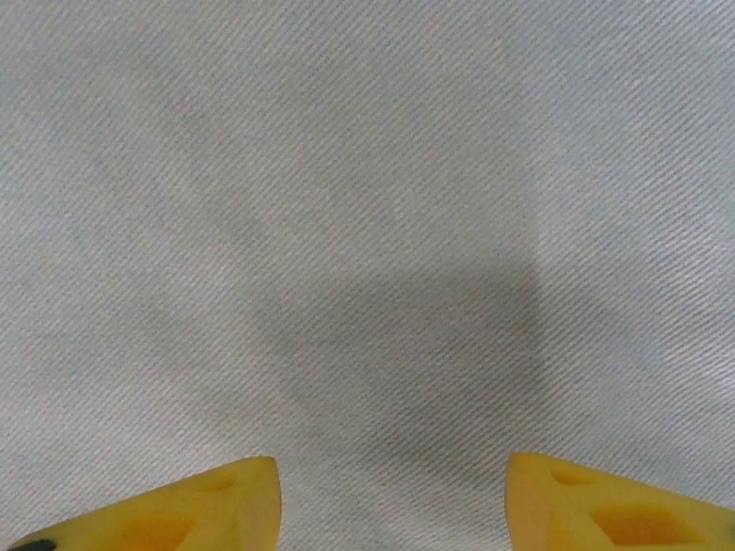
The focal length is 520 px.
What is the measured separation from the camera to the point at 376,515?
5.26 inches

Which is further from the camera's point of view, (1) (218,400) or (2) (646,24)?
(1) (218,400)

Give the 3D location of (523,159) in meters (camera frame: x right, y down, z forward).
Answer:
(0.034, -0.025, 0.112)

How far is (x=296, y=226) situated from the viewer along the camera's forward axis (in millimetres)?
119

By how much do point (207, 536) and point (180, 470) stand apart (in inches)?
3.09

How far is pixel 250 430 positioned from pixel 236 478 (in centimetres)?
5.1

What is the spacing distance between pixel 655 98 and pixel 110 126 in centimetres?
11.9

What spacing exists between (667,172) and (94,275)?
0.133 meters

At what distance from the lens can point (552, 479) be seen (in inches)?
3.04

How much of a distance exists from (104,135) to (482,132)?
84 millimetres

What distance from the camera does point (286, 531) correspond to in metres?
0.137

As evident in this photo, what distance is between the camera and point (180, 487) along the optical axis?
7.9 cm

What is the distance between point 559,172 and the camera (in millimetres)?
112

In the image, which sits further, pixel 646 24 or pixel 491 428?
pixel 491 428

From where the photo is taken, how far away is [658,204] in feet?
0.367

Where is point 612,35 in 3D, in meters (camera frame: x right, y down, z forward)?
(0.051, -0.050, 0.105)

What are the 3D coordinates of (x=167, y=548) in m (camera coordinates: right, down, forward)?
(-0.028, 0.039, 0.073)

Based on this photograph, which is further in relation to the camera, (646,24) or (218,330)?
(218,330)

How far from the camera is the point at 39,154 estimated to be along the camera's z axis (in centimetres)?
12.1

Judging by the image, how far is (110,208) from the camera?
0.122 metres

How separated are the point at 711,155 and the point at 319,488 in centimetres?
12.1
